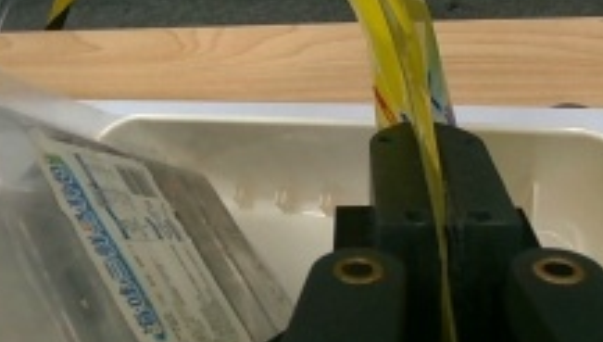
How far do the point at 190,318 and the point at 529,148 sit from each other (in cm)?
13.5

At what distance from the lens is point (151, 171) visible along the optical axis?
0.245 m

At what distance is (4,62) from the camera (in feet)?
1.576

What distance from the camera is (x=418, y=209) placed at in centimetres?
8.3

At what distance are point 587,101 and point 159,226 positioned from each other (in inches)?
9.55

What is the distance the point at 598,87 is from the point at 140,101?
284mm

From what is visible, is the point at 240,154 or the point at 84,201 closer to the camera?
the point at 84,201

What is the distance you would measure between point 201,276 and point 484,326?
0.515ft

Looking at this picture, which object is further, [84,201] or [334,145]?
[334,145]

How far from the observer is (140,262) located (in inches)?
7.57

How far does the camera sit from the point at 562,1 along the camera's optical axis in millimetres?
1023

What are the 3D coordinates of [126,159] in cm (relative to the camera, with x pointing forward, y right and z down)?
(23.3, -6.4, -0.5)

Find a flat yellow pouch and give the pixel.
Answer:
[393,9]

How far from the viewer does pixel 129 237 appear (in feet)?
0.644

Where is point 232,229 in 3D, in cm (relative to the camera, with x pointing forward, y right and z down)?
(28.2, -3.0, 2.6)

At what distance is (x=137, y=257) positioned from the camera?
19.3 centimetres

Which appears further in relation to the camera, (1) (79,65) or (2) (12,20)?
(2) (12,20)

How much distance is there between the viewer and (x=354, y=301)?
2.63 inches
